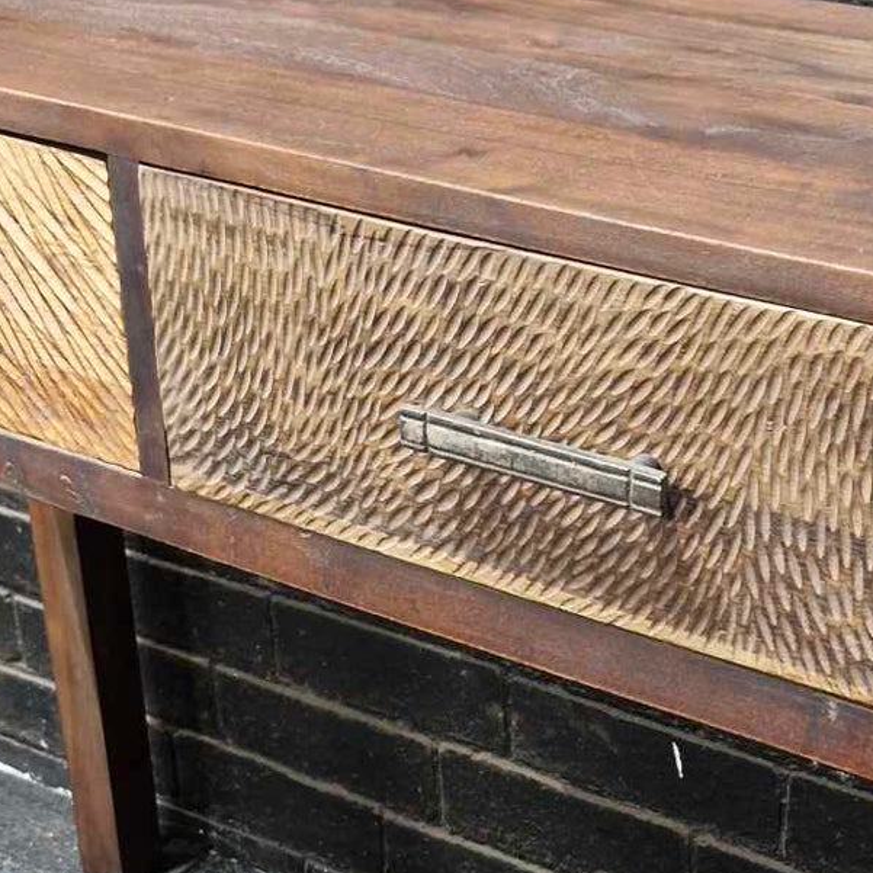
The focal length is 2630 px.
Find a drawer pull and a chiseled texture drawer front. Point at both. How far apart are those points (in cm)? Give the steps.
Drawer pull: pixel (538, 459), depth ≈ 115.2 cm
Chiseled texture drawer front: pixel (722, 391), depth ≈ 109.2 cm
Offset in the image plane ≈ 8.0 cm
Depth offset = 115.2 − 109.2 = 6.0 cm
Total distance = √(offset in the image plane² + depth offset²) = √(8.0² + 6.0²) = 10.0 cm
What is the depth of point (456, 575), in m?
1.217
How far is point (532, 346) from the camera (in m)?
1.133
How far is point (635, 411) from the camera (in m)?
1.121
